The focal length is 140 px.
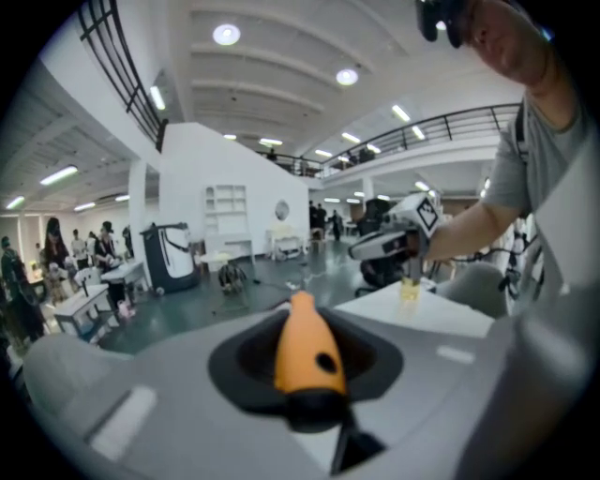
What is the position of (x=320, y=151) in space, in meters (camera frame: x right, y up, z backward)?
(1.185, 5.514, -7.862)

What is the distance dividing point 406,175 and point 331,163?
3.57 meters

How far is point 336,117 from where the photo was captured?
15.327 ft

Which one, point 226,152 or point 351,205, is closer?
point 226,152

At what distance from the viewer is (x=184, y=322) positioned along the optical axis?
1.15 m

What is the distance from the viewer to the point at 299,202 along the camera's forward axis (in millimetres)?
4136

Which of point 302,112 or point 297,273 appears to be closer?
point 297,273

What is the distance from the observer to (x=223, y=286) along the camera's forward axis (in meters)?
1.77

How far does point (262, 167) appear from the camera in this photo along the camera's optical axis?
342.7 centimetres

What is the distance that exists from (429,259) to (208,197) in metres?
3.63

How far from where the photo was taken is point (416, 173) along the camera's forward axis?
3.27 meters

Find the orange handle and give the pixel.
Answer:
(305, 342)

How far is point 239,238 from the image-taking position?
294.9 cm

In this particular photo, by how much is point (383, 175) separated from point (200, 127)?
5.30m

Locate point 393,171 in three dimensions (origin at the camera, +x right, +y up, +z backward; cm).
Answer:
(259.5, 195.2, -333.0)

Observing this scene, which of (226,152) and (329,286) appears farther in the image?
(226,152)

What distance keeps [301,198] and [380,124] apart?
5.53m

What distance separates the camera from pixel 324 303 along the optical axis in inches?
64.55
